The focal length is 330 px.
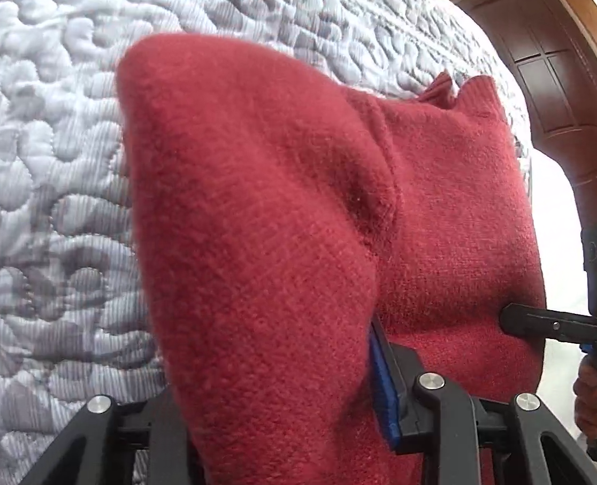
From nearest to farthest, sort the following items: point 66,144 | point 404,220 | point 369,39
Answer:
1. point 66,144
2. point 404,220
3. point 369,39

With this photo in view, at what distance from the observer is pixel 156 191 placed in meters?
0.074

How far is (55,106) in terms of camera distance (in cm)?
10.3

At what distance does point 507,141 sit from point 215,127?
22.0 centimetres

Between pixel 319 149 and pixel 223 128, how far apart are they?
0.120 feet

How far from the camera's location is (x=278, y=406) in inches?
2.93

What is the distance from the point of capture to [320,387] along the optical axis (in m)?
0.086

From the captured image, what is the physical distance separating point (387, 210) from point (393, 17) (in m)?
0.195

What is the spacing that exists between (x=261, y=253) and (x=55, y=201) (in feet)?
0.290

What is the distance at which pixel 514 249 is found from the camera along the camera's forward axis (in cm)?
17.3

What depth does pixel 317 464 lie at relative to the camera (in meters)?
0.077

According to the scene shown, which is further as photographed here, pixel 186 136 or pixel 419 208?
pixel 419 208

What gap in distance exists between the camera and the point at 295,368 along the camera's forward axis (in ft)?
0.266

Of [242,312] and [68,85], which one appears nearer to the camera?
[242,312]

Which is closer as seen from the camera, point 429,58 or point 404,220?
point 404,220

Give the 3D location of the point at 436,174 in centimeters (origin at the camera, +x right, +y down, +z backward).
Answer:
(7.7, -3.8, -16.9)

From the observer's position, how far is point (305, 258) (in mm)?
91

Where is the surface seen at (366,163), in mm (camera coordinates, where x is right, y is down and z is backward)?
(26, -30, -120)

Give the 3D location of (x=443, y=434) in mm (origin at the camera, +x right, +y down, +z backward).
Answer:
(33, 45, -62)

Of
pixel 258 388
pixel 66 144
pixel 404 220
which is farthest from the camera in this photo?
pixel 404 220

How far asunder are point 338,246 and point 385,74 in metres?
0.168

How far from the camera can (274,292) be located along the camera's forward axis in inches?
3.22

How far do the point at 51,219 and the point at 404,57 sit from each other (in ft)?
0.840
